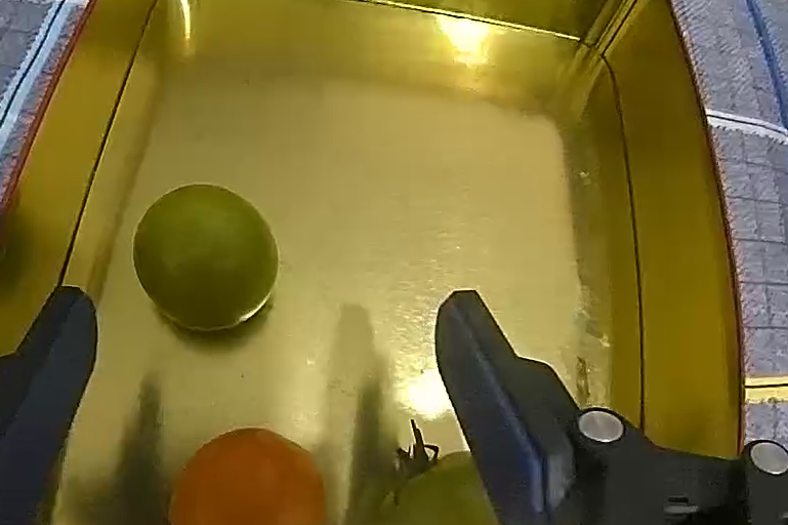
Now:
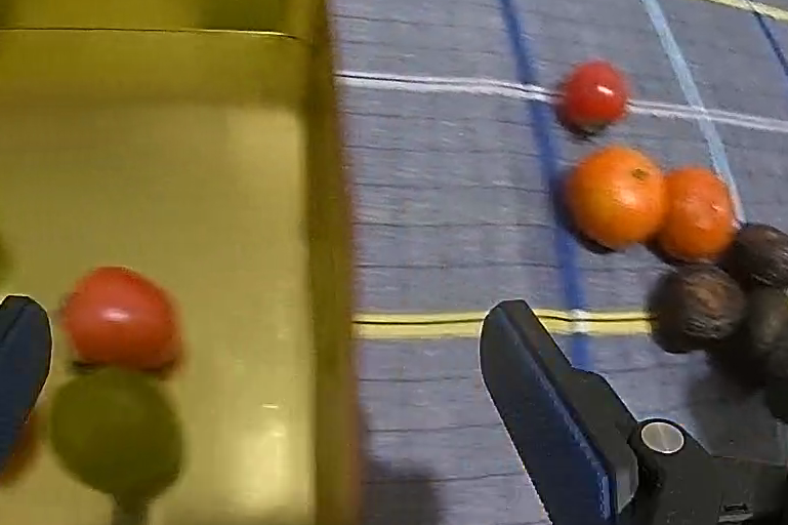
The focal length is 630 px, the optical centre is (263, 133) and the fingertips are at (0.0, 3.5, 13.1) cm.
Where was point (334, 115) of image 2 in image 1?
[709, 157]
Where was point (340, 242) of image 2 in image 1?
[729, 303]
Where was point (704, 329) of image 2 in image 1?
out of view
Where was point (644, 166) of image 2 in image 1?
out of view
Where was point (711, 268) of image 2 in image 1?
out of view
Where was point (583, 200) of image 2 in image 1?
out of view
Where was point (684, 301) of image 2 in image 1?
out of view
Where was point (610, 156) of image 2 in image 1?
out of view
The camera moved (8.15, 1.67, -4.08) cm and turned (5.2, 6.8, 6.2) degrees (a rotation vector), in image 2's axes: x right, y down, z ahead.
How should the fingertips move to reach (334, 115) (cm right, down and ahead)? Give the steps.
Match in image 1: (709, 157)
Lens distortion: too large to triangulate
Depth by eye: about 19.9 cm
Right of the camera = (x - centre x) * depth / focal length = (334 - 263) * 19.9 / 630 = 2.2 cm
Down from the camera = (y - centre y) * depth / focal length = (115 - 133) * 19.9 / 630 = -0.6 cm
Offset = (right, down, depth) - fingertips = (2.2, -0.6, 19.9) - (0.0, 3.5, 13.1) = (2.2, -4.1, 6.8) cm
Would the fingertips close on that exact spot? no
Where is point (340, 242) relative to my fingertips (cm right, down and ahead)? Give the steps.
Match in image 1: (729, 303)
Lens distortion: too large to triangulate
Depth by eye: about 17.6 cm
Right of the camera = (x - centre x) * depth / focal length = (340 - 263) * 17.6 / 630 = 2.2 cm
Down from the camera = (y - centre y) * depth / focal length = (242 - 133) * 17.6 / 630 = 3.0 cm
Offset = (right, down, depth) - fingertips = (2.2, 3.0, 17.6) - (0.0, 3.5, 13.1) = (2.2, -0.5, 4.5) cm
Would the fingertips close on that exact spot? no
